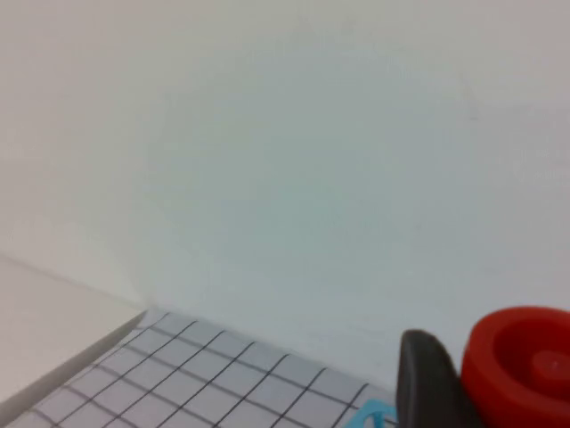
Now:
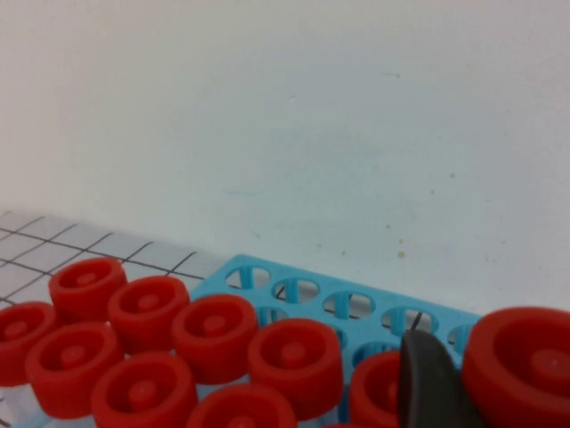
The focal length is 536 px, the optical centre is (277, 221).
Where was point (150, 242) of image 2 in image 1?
[285, 355]
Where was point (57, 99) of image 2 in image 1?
[212, 240]
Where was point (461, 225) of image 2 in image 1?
hidden
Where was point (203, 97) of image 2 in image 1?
[333, 256]
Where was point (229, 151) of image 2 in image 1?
[355, 297]
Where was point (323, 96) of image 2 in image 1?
[436, 271]
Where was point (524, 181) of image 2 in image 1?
out of view
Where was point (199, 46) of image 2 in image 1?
[331, 221]
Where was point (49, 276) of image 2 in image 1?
[211, 388]
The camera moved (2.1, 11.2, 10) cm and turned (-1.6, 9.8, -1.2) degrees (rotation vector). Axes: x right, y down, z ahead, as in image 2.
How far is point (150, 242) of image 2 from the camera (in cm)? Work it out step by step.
Same point in image 1: (285, 355)
Lens distortion: small
Without the rotation = (285, 355) rotated by (1.6, -9.8, 1.2) degrees = (190, 340)
Parallax in y = 340 - 242 = 98 px
Pixels from centre = 340 - 221 = 119 px
Depth = (focal length * move down - pixels from centre * move ahead) / parallax = (536 * 11.2 - 119 * 10) / 98 = (6003.2 - 1190) / 98 = 4813.2 / 98 = 49.1 cm
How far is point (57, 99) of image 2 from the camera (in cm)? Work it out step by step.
Same point in image 1: (212, 240)
Lens distortion: small
Without the rotation = (212, 240) rotated by (1.6, -9.8, 1.2) degrees = (116, 223)
Parallax in y = 223 - 99 = 124 px
Pixels from centre = 223 - 221 = 2 px
Depth = (focal length * move down - pixels from centre * move ahead) / parallax = (536 * 11.2 - 2 * 10) / 124 = (6003.2 - 20) / 124 = 5983.2 / 124 = 48.3 cm
